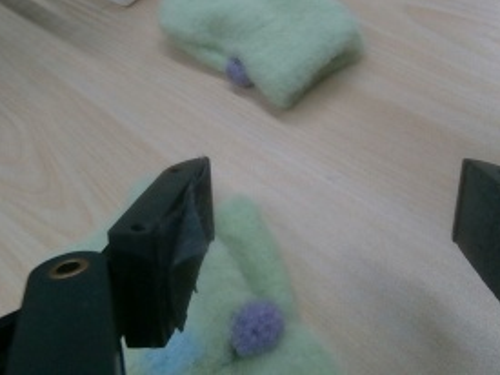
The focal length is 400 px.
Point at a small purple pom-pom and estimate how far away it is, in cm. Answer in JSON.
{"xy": [257, 326], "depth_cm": 13.3}
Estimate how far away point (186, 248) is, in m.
0.080
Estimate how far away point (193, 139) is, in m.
0.189
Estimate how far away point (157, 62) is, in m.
0.227
